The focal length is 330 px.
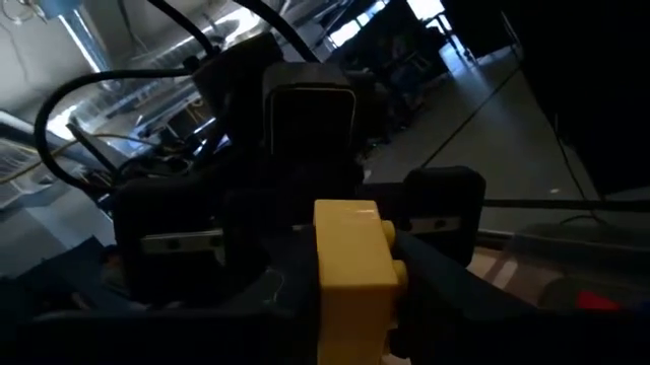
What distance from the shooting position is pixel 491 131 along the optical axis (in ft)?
9.363

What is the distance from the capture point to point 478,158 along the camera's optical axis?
8.601 ft

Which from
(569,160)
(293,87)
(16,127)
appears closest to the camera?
(293,87)

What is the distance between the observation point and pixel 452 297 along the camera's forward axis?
63 millimetres

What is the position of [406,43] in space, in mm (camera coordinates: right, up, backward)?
(993, 1775, -4148)

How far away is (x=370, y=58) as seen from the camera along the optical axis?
419.4 cm

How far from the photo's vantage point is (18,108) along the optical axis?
3391 mm

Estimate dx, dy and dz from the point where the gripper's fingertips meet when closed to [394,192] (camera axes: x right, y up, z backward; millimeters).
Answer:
(23, 14, -57)

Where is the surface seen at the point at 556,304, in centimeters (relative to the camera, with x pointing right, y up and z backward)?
(26.0, -13.8, -37.4)

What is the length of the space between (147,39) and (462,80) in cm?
396.5

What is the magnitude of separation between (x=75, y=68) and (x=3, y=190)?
5.033ft

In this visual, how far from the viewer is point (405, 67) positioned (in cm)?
418.3

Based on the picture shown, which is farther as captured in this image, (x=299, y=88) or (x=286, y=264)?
(x=299, y=88)

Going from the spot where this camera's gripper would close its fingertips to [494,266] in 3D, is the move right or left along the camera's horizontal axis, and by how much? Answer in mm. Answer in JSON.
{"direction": "right", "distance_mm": 185}

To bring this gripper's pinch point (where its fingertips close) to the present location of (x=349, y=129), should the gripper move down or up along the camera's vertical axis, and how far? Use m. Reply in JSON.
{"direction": "up", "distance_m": 0.048}

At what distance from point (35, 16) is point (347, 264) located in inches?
165.72

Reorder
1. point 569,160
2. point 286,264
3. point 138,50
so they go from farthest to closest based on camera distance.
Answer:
point 138,50 > point 569,160 > point 286,264

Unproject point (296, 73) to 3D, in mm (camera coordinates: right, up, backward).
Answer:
(-17, 59, -175)

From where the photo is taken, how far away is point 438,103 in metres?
4.400

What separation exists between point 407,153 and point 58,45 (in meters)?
3.764

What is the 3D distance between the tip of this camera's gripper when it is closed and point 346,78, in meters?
0.099

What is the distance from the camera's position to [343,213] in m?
0.102

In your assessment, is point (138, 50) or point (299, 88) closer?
point (299, 88)

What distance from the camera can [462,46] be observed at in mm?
4033

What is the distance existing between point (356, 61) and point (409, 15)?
33.29 inches

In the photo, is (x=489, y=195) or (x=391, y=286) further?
(x=489, y=195)

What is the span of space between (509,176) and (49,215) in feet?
16.246
